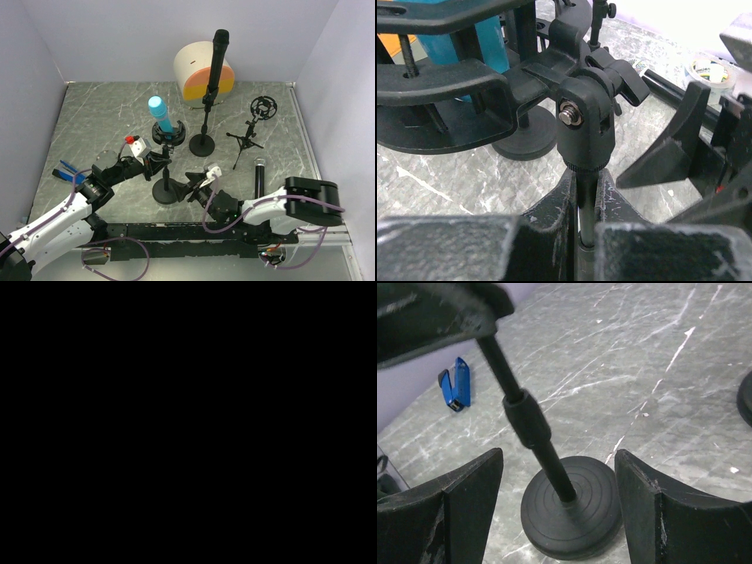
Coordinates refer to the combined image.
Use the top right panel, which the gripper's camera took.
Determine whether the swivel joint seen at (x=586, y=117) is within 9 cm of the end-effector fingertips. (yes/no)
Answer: yes
